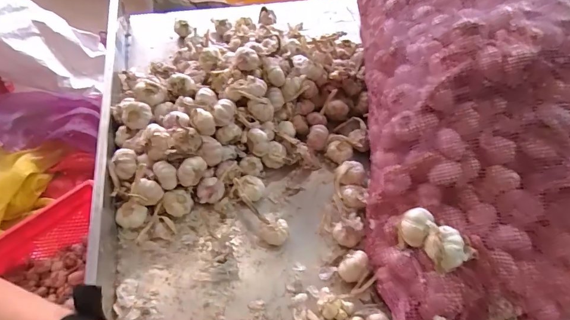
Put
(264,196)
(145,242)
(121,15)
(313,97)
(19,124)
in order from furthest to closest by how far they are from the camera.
(19,124) > (121,15) > (313,97) > (264,196) > (145,242)

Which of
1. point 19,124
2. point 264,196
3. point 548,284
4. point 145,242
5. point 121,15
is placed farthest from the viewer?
point 19,124

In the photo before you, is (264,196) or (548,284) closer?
(548,284)

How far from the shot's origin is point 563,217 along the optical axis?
18.67 inches

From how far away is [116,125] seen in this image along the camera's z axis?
0.62 m

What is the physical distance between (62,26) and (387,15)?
1919 millimetres

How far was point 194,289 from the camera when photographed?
50.7 centimetres

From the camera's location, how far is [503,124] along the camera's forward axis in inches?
19.88

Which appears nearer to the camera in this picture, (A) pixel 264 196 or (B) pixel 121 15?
(A) pixel 264 196

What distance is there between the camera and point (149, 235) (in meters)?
0.55

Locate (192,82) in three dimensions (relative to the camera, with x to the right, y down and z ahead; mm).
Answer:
(-159, -134, 636)

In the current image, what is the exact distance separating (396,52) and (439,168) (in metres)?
0.20

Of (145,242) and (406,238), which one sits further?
(145,242)

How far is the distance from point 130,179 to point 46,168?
3.963 feet

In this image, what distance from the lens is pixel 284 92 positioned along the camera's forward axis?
0.68 m

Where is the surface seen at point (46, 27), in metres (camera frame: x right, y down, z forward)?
(-1.207, -0.674, 1.858)

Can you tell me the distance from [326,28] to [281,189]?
60.3 cm

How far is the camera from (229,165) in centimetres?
59.5

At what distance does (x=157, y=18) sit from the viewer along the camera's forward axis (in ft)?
3.36

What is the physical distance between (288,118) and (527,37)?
1.234 ft

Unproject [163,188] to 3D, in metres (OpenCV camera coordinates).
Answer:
(-0.183, 0.042, 0.555)

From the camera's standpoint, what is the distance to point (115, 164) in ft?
1.82

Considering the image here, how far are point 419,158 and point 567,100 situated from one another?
201mm
